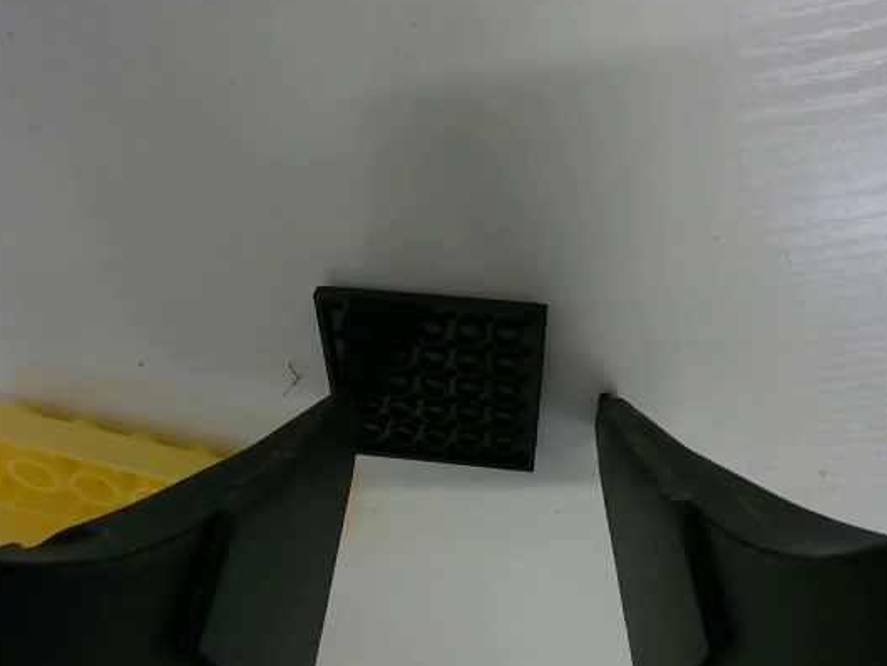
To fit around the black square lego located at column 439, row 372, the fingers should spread 47 mm.
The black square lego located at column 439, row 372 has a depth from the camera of 143 mm.
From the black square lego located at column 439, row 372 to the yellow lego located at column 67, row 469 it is 106 mm.
